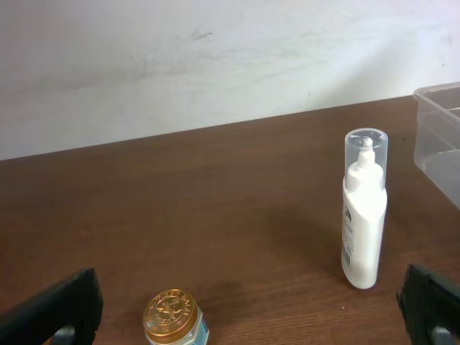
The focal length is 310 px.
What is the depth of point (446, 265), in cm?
28.4
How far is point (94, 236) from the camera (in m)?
0.39
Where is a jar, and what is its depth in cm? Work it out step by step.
Location: (172, 320)
Edges: (143, 317), (202, 317)
Size in pixels = 202 − 143 = 59 px
Actual size ≈ 4.3 cm
Depth = focal length × actual size / size in pixels = 310 × 4.3 / 59 = 22.6 cm
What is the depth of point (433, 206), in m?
0.35
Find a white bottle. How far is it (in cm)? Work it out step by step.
Location: (364, 195)
Edges: (343, 212), (385, 213)
Size in pixels = √((385 − 343)² + (213 − 212)²) = 42 px
Actual size ≈ 2.9 cm
Depth = focal length × actual size / size in pixels = 310 × 2.9 / 42 = 21.4 cm
